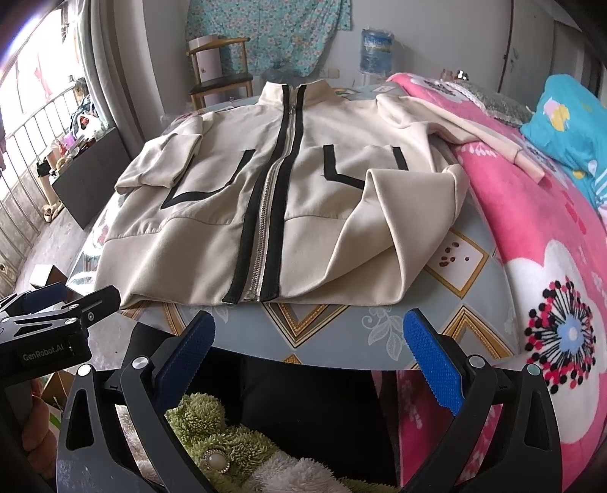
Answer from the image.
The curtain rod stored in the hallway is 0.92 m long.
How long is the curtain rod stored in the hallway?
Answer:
The curtain rod in the hallway is 0.92 m long.
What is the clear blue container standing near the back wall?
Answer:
It is a large water bottle.
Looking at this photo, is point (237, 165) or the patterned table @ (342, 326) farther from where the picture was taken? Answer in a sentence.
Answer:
Point (237, 165) is more distant.
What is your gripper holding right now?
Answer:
Nothing, it's empty.
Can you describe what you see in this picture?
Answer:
A cream zip-up jacket with black trim is spread out on a patterned table beside a bed with pink floral bedding, with a wooden chair and a water bottle in the background and your open gripper in front.
